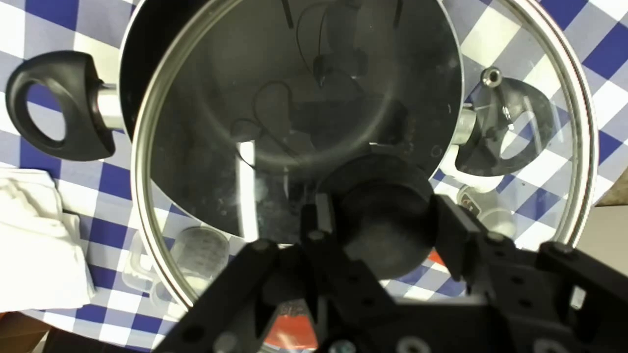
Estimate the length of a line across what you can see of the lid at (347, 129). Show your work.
Physical size ≈ 23.4 cm
Edge pixels: (134, 164), (587, 91)
Size in pixels = sqrt((587 - 134)^2 + (164 - 91)^2) = 459 px
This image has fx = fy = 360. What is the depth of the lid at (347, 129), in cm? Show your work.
Depth = focal length * physical size / size in pixels = 360 * 23.4 / 459 = 18.4 cm
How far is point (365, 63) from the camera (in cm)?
18.4
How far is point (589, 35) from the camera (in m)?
0.341
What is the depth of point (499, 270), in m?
0.102
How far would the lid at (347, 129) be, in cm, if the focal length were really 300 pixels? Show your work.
Depth = focal length * physical size / size in pixels = 300 * 23.4 / 459 = 15.3 cm
